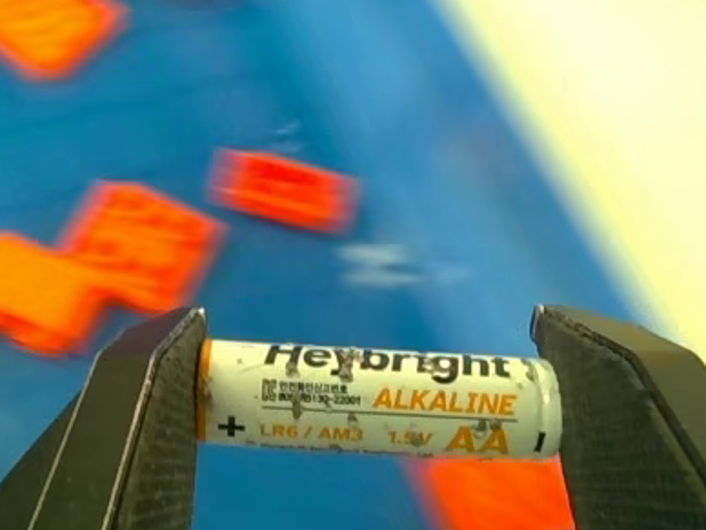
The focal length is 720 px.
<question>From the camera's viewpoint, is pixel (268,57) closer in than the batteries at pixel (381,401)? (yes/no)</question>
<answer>no</answer>
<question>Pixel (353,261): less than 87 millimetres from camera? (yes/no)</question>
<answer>no</answer>
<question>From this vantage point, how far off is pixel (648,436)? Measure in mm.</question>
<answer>Estimated at 74 millimetres.</answer>
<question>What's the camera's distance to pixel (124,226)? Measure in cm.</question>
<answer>I'd estimate 19 centimetres.</answer>
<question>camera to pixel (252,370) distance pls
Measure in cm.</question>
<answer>Estimated at 9 centimetres.</answer>
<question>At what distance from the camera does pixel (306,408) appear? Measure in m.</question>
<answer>Around 0.09 metres.</answer>
